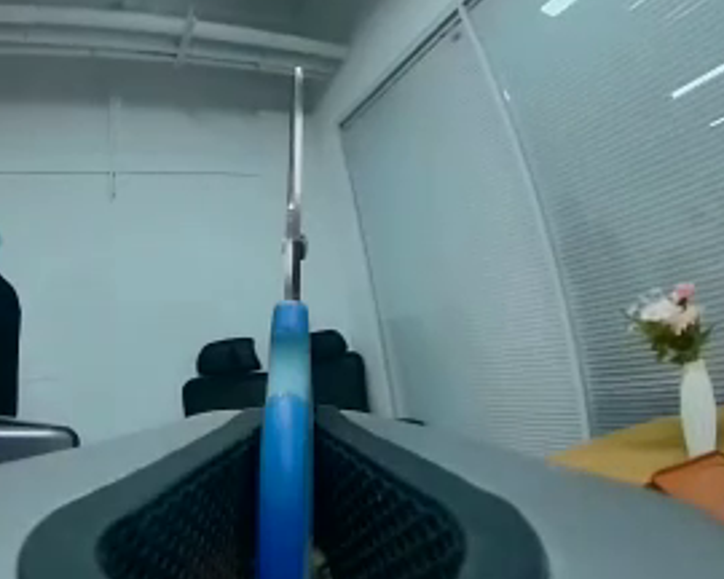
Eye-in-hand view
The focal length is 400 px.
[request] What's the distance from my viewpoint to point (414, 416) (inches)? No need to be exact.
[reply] ~84 inches.
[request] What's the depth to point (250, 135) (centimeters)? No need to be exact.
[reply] ~231 centimeters.
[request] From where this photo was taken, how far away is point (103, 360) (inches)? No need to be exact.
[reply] ~70 inches.
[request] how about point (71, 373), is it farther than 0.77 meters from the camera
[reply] Yes.
